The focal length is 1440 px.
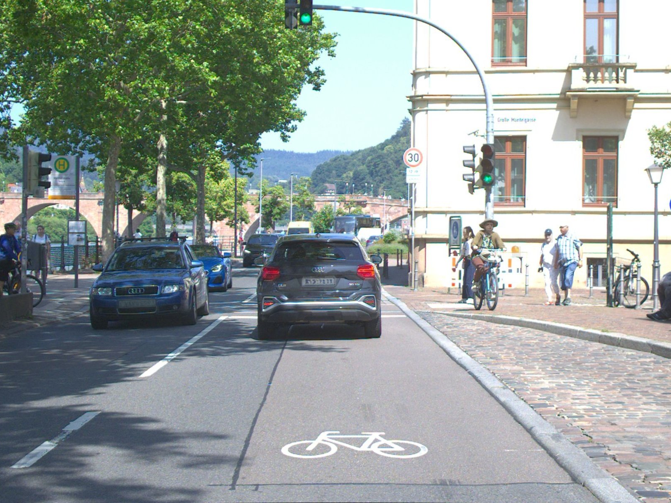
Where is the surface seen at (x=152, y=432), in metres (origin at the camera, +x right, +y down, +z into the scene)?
(-1.40, 1.37, 10.95)

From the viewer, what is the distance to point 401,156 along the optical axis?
42.8 m

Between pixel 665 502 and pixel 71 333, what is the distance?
1620cm

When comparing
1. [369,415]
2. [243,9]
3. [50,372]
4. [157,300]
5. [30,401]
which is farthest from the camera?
[243,9]

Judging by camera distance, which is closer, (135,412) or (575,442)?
(575,442)

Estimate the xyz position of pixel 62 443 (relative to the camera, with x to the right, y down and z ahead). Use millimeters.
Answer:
(-1988, 1388, 10473)

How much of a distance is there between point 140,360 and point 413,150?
26.0m

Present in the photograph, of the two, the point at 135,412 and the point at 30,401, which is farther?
the point at 30,401

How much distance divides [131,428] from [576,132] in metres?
32.7

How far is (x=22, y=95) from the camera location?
4892cm

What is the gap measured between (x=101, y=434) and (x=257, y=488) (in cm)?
265

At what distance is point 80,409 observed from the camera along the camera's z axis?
12583mm

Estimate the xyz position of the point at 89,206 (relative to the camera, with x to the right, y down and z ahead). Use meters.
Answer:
(-6.47, -1.18, 37.77)

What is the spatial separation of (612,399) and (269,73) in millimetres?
35937

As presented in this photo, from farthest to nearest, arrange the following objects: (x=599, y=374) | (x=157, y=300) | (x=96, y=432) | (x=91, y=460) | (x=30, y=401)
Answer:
(x=157, y=300) → (x=599, y=374) → (x=30, y=401) → (x=96, y=432) → (x=91, y=460)

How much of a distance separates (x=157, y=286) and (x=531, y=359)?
921 cm

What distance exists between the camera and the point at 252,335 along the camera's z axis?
69.3 ft

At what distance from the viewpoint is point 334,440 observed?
10.4 meters

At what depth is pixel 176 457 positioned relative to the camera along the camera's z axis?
9.72 meters

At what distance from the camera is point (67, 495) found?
8365mm

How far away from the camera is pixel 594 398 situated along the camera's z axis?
41.7 feet

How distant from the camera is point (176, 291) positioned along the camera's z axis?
2398cm

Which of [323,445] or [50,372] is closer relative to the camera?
[323,445]
